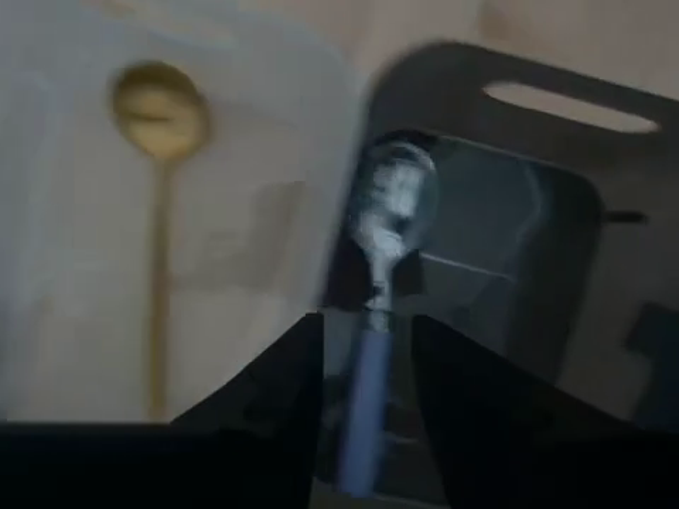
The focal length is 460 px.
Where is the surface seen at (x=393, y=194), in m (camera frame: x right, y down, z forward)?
(0.024, -0.027, 0.205)

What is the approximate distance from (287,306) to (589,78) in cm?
18.8

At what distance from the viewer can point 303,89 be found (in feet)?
0.708

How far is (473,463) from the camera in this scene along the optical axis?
0.073 m

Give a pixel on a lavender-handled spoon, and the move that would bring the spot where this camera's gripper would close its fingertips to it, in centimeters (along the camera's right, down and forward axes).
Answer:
(381, 248), offset (1.0, -2.3, 9.5)

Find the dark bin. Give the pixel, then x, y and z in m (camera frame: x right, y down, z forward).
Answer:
[555, 212], at (0.109, -0.021, 0.233)

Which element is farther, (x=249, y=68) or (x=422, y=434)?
(x=422, y=434)

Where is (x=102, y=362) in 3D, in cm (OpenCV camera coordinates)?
(-11.4, 5.2, 21.7)

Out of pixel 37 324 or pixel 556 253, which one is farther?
pixel 556 253

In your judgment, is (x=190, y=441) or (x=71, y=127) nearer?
(x=190, y=441)

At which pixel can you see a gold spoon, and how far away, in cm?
(159, 168), 21.2 cm

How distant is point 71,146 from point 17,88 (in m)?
0.034

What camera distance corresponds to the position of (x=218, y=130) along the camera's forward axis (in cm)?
21.3

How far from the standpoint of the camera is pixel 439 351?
8.5 cm

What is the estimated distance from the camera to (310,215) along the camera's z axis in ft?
0.726

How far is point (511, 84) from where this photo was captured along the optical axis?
226mm

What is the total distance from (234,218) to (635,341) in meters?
0.219

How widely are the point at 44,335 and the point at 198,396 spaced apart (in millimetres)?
78

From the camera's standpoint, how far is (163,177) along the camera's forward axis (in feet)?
0.696

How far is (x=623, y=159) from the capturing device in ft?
0.771
